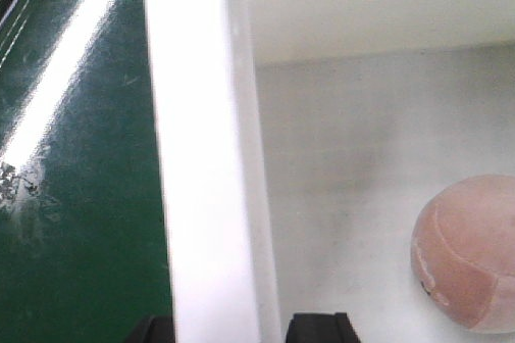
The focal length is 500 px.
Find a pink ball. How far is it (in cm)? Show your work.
Location: (497, 250)
Edges: (496, 176), (496, 332)
Apparent size = 332 − 176 = 156 px
Physical size ≈ 7.4 cm
Depth = focal length × physical size / apparent size = 500 × 7.4 / 156 = 23.7 cm
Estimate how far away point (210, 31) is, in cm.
9.2
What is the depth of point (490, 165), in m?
0.304
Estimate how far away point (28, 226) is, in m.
0.314
